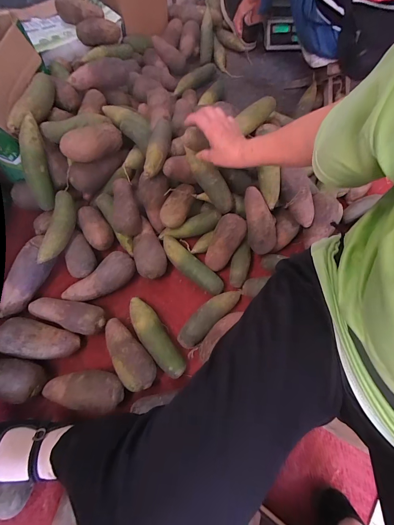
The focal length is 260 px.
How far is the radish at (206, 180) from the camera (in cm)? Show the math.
Endpoints: (185, 146), (230, 211)
True size ≈ 19.1 cm
Size in pixels = √((230 - 185)² + (211 - 146)²) = 79 px
Depth = focal length · true size / size in pixels = 260 · 19.1 / 79 = 62.9 cm
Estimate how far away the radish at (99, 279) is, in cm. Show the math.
Endpoints: (69, 300), (126, 253)
True size ≈ 18.3 cm
Size in pixels = √((126 - 69)² + (300 - 253)²) = 74 px
Depth = focal length · true size / size in pixels = 260 · 18.3 / 74 = 64.3 cm
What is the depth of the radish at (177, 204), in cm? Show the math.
Endpoints: (187, 184), (166, 228)
True size ≈ 12.7 cm
Size in pixels = √((187 - 166)² + (228 - 184)²) = 49 px
Depth = focal length · true size / size in pixels = 260 · 12.7 / 49 = 67.4 cm
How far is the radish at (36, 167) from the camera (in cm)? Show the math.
Endpoints: (26, 113), (46, 211)
True size ≈ 24.5 cm
Size in pixels = √((46 - 26)² + (211 - 113)²) = 100 px
Depth = focal length · true size / size in pixels = 260 · 24.5 / 100 = 63.7 cm
